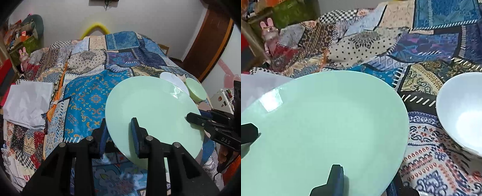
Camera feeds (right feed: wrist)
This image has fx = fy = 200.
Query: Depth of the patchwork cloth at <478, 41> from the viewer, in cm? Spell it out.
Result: Forty-three centimetres.
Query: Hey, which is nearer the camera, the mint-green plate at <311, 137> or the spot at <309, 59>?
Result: The mint-green plate at <311, 137>.
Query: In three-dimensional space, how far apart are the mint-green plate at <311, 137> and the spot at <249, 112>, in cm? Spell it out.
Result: Nine centimetres.
